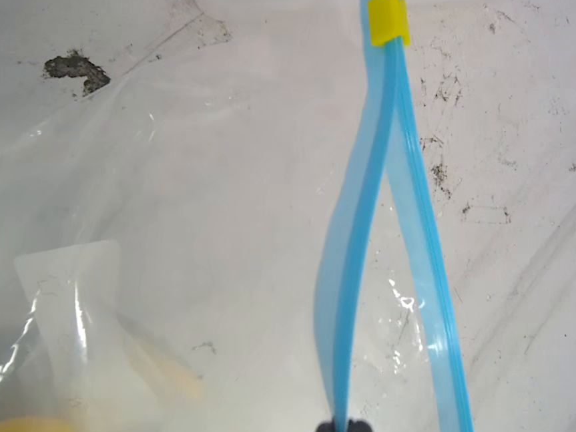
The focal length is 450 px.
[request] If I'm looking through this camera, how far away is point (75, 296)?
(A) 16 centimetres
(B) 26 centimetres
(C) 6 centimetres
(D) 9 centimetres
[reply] (B)
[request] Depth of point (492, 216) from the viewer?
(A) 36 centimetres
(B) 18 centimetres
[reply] (A)
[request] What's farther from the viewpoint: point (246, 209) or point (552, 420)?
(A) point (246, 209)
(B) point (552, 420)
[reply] (B)
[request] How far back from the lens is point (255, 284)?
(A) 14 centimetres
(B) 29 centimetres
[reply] (B)
